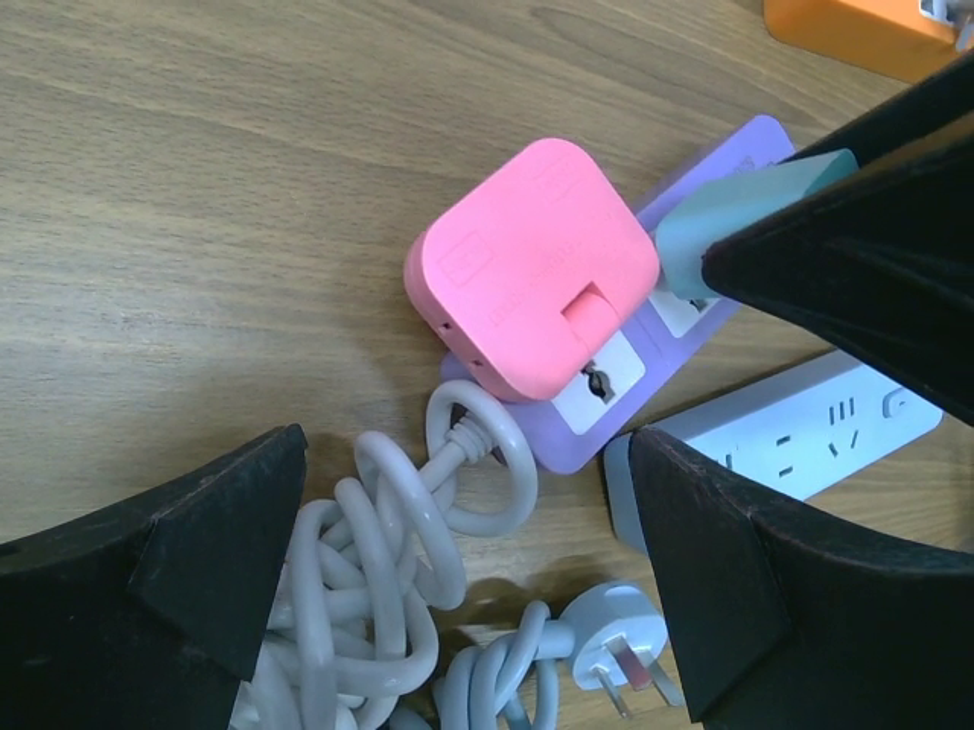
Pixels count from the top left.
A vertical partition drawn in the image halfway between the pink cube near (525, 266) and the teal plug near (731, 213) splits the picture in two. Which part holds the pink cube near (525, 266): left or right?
left
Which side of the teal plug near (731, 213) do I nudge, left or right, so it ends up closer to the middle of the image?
right
